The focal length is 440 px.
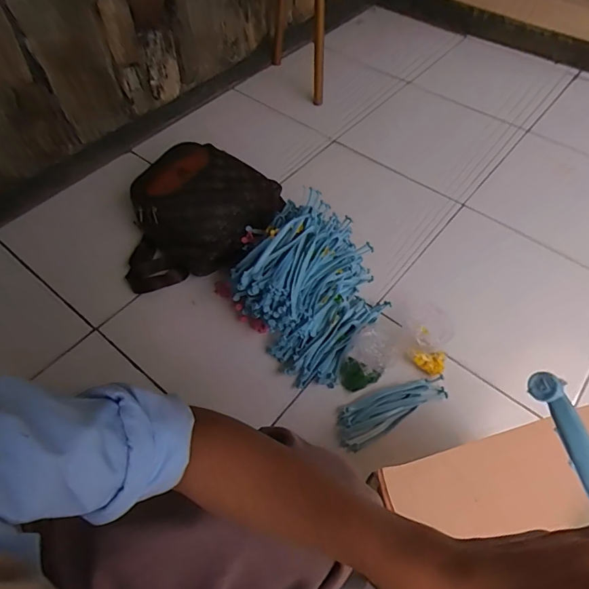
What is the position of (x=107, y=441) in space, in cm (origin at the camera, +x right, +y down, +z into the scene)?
(-11.5, 9.0, 26.9)

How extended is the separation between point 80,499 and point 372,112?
4.012 ft

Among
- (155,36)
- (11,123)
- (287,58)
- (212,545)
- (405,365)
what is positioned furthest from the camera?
(287,58)

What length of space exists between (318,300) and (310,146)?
0.49 m

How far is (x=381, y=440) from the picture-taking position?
74.3cm

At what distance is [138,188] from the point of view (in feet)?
2.78

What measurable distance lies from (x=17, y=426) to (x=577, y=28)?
67.27 inches

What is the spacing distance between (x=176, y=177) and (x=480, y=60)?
109.1 centimetres

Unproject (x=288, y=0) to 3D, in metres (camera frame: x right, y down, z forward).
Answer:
(-0.016, -0.837, 1.242)

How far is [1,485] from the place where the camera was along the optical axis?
0.21 m

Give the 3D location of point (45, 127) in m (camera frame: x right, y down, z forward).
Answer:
(-0.531, -0.357, 0.932)

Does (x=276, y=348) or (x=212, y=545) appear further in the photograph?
(x=276, y=348)

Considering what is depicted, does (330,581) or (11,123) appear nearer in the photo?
(330,581)

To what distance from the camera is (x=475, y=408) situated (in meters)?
0.77

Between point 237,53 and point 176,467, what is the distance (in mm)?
1194

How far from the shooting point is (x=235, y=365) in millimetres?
813

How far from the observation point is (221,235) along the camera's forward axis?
835mm

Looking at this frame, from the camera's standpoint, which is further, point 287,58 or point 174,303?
point 287,58

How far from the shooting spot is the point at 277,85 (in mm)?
1360

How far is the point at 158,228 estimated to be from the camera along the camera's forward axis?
859mm

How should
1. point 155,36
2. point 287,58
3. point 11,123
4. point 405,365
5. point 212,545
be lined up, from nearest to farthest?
point 212,545 < point 405,365 < point 11,123 < point 155,36 < point 287,58

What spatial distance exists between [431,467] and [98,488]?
1.163 feet

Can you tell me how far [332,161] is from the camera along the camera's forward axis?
112.1 centimetres
